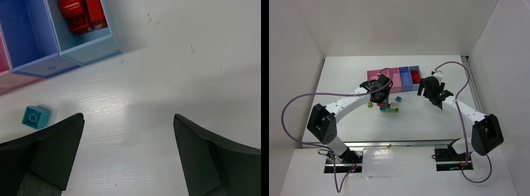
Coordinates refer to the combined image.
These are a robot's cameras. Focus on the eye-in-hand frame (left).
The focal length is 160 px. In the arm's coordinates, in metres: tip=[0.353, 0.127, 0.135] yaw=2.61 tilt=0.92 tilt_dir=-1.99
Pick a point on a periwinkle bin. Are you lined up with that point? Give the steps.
Periwinkle bin: pixel (24, 37)
Going straight down, the gripper lands at: (141, 111)
Offset right in the picture: about -0.189 m
Offset up in the picture: about 0.121 m
Picture right, in the arm's axes = (cos(yaw), sin(yaw)) = (cos(2.61), sin(2.61)) = (-0.862, 0.507)
Picture up, in the arm's axes = (-sin(yaw), cos(yaw)) = (-0.507, -0.862)
Move = offset right * picture right + offset up * picture up = -0.189 * (-0.862, 0.507) + 0.121 * (-0.507, -0.862) = (0.102, -0.200) m
New position = tip + move = (0.353, 0.127) + (0.102, -0.200) = (0.455, -0.073) m
Length of the move = sqrt(0.102^2 + (-0.200)^2) = 0.225 m
Lined up (within 0.02 m)? 0.225 >= 0.02, so no
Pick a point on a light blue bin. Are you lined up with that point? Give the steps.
Light blue bin: pixel (88, 51)
Going straight down, the gripper lands at: (141, 111)
Offset right in the picture: about -0.069 m
Offset up in the picture: about 0.085 m
Picture right, in the arm's axes = (cos(yaw), sin(yaw)) = (cos(2.61), sin(2.61)) = (-0.862, 0.507)
Picture up, in the arm's axes = (-sin(yaw), cos(yaw)) = (-0.507, -0.862)
Move = offset right * picture right + offset up * picture up = -0.069 * (-0.862, 0.507) + 0.085 * (-0.507, -0.862) = (0.016, -0.108) m
New position = tip + move = (0.353, 0.127) + (0.016, -0.108) = (0.369, 0.019) m
Length of the move = sqrt(0.016^2 + (-0.108)^2) = 0.109 m
Lined up (within 0.02 m)? 0.109 >= 0.02, so no
